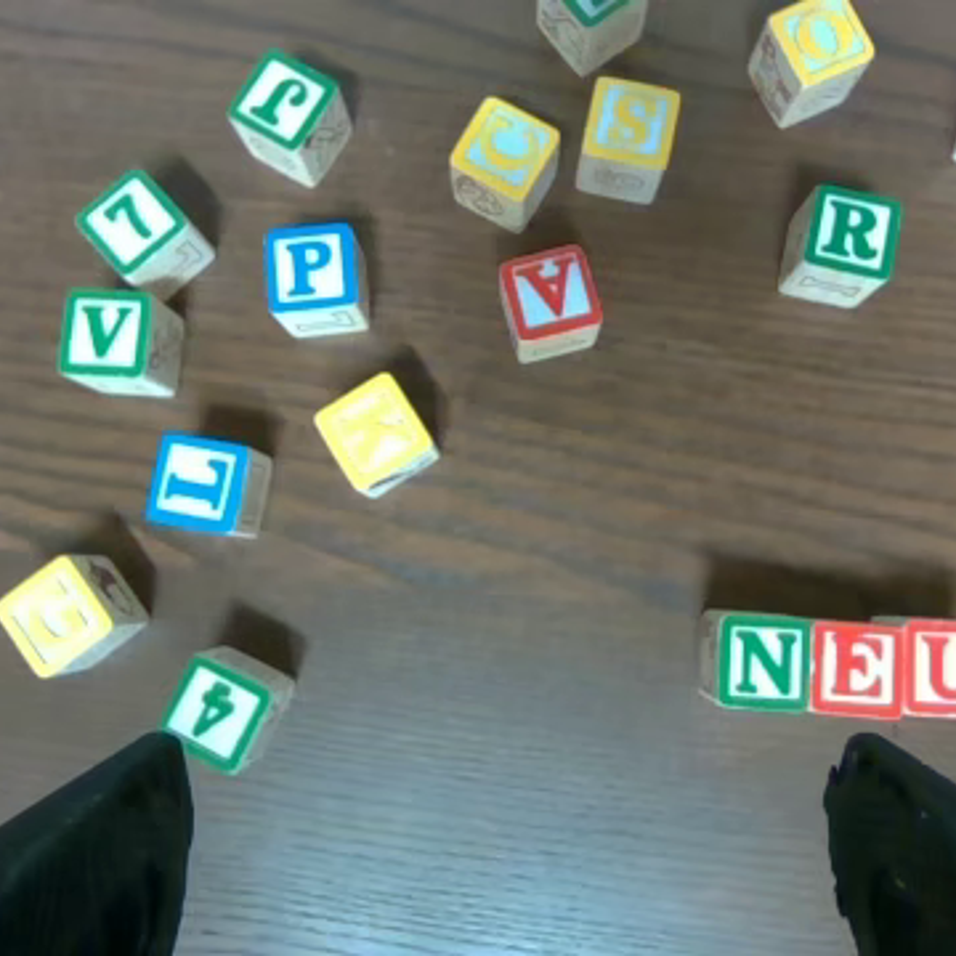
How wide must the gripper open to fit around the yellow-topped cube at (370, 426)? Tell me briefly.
A gripper closing on the yellow-topped cube at (370, 426) needs an opening of about 1.2 in.
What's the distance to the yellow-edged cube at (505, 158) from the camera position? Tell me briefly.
The depth of the yellow-edged cube at (505, 158) is 11.7 in.
